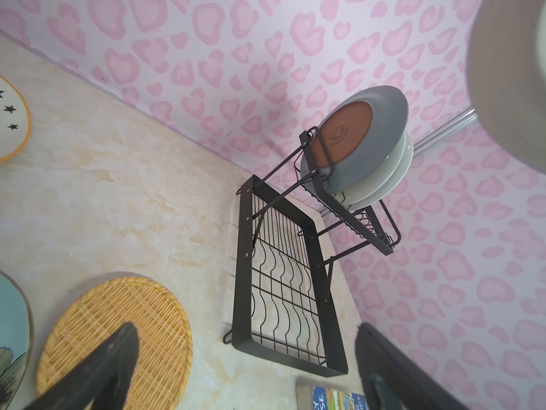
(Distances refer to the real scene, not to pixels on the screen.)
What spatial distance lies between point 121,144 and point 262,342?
46.9cm

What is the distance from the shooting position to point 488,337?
0.689 metres

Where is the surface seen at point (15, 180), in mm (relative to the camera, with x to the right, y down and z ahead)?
(-359, -32, 275)

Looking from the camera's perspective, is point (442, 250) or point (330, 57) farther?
point (442, 250)

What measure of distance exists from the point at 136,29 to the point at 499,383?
1151 mm

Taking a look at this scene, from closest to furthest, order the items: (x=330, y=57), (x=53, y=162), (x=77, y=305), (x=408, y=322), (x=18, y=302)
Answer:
(x=18, y=302) → (x=77, y=305) → (x=53, y=162) → (x=330, y=57) → (x=408, y=322)

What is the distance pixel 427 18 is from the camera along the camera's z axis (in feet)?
1.982

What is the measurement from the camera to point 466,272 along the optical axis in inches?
29.77

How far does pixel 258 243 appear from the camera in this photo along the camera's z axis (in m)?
0.587

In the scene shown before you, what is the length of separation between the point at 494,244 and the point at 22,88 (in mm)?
1161

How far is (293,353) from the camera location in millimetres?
486

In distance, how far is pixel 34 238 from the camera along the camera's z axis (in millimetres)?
262

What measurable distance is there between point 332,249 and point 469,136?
0.571 metres

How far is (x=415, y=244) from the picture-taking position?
860 millimetres

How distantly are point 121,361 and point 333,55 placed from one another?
697mm

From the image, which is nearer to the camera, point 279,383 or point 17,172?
point 17,172

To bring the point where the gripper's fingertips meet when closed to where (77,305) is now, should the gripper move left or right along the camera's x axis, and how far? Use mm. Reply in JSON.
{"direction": "left", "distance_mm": 223}

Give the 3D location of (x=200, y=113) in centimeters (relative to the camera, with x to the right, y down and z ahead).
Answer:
(-20.4, -23.7, 61.2)

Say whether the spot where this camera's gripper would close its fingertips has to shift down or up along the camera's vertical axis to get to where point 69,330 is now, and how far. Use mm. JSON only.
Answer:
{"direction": "down", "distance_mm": 85}

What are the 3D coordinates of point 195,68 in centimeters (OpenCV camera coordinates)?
(-19.0, -30.6, 53.0)

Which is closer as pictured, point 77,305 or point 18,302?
point 18,302

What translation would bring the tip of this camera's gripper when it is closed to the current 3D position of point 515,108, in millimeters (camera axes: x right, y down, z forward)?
(167, -109, 76)

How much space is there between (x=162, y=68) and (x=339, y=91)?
0.476 m

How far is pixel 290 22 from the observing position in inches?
20.56

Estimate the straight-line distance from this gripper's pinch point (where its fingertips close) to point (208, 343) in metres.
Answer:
0.342

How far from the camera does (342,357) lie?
0.527 metres

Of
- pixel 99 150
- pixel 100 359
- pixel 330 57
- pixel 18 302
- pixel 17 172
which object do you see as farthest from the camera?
pixel 330 57
